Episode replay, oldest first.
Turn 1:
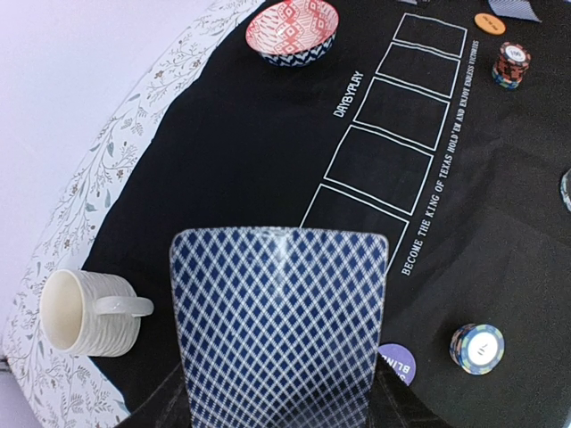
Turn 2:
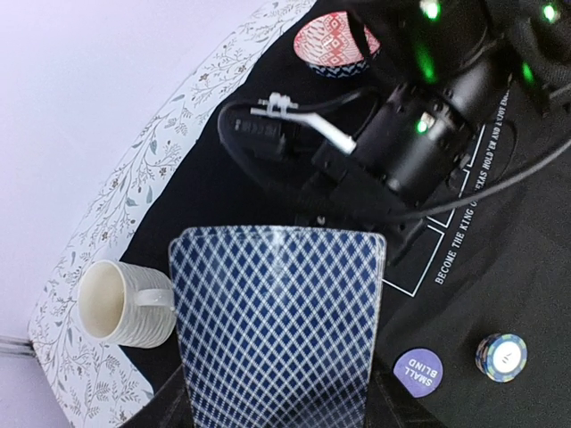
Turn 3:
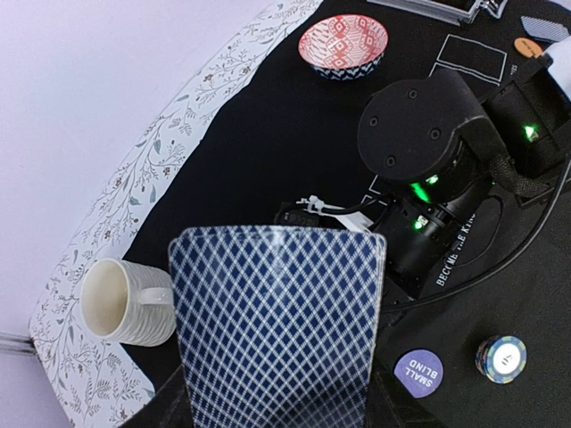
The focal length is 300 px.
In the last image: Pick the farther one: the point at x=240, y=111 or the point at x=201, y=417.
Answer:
point at x=240, y=111
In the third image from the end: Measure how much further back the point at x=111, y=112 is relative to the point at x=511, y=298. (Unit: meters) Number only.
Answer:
0.228
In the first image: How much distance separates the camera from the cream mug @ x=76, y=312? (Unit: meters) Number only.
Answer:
0.296
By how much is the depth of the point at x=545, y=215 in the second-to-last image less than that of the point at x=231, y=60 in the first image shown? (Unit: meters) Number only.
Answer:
0.164
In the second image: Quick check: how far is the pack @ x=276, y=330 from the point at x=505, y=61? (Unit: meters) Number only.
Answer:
0.170
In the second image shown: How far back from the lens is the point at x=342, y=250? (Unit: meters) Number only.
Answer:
0.072
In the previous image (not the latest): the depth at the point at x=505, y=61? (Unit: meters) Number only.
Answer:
0.119
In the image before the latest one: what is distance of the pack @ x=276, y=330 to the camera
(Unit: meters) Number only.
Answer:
0.070
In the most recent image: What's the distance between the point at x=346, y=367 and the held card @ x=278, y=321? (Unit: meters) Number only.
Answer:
0.023
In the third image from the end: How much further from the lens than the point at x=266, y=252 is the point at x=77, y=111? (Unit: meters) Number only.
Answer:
0.318
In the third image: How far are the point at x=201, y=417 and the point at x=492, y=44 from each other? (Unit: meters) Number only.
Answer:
0.528
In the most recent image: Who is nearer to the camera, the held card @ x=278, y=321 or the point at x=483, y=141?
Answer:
held card @ x=278, y=321
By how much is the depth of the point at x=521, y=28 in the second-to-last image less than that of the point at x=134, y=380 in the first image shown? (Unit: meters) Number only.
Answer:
0.196
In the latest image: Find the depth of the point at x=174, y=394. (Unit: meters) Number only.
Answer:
0.064
